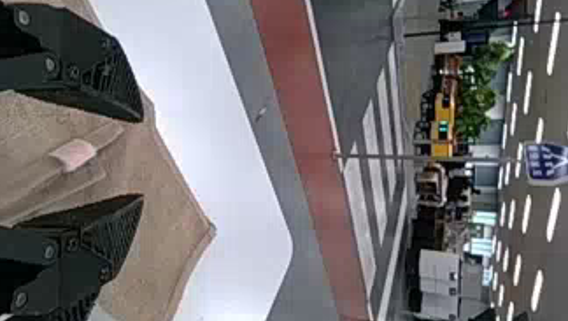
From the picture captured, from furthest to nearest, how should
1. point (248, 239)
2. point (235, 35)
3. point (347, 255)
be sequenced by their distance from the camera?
point (347, 255), point (235, 35), point (248, 239)

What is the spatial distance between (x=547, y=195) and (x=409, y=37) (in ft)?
11.874

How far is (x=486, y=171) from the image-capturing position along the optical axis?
9817 mm

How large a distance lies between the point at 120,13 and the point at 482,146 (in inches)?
458.95

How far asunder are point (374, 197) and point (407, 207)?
2890 millimetres

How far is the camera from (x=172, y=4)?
17.07 inches

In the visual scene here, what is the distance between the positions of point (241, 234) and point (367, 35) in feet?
14.550

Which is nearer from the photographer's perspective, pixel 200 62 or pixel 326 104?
pixel 200 62

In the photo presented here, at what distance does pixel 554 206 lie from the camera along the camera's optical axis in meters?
6.274

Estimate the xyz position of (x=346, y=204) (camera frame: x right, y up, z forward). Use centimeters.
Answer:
(65.2, -46.1, 402.3)

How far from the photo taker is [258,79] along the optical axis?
2317 mm

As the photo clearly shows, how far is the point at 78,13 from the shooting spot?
0.318m

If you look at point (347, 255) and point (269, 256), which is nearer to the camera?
point (269, 256)

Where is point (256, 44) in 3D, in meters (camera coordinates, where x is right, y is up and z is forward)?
(-0.165, 0.699, 2.282)

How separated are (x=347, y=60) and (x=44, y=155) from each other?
382.6 cm

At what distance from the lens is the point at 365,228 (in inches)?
184.77

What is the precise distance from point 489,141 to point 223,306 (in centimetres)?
1149.2

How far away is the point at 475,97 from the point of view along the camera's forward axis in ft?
29.246

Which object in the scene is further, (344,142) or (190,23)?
(344,142)

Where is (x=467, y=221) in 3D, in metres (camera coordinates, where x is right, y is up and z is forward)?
(4.229, -1.419, 8.865)

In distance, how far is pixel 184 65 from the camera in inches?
17.97

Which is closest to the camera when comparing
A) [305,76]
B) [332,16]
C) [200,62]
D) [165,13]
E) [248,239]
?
[165,13]

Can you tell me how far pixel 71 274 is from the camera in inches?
7.62
